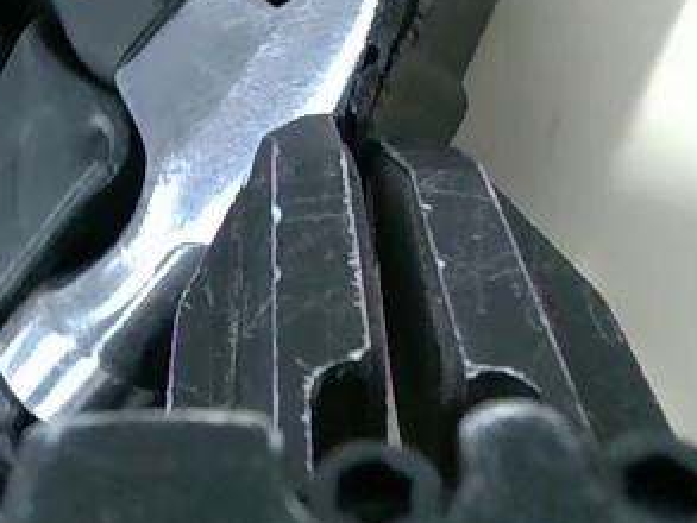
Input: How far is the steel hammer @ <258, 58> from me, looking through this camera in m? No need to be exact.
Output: 0.11m
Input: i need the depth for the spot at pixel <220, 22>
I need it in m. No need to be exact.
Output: 0.12m
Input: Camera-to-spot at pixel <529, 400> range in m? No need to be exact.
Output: 0.06m
